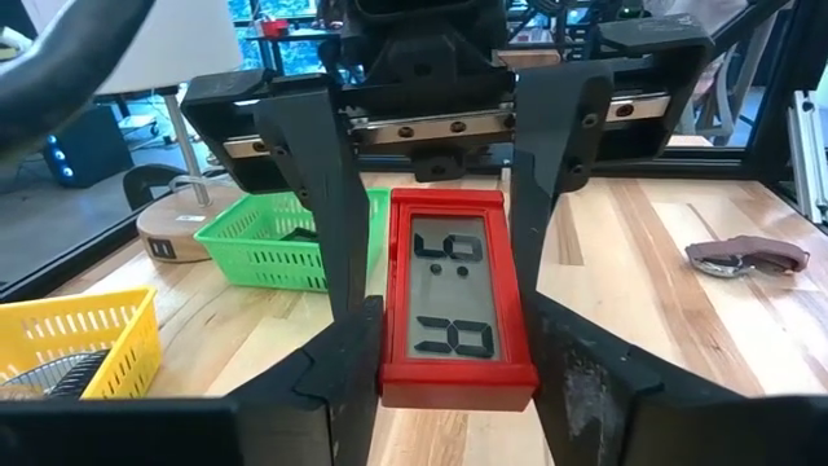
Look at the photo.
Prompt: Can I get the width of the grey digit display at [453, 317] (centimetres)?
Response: 2.1 centimetres.

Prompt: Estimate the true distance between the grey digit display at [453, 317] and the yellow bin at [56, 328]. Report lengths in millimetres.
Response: 321 millimetres.

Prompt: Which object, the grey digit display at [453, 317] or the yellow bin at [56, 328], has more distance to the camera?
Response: The yellow bin.

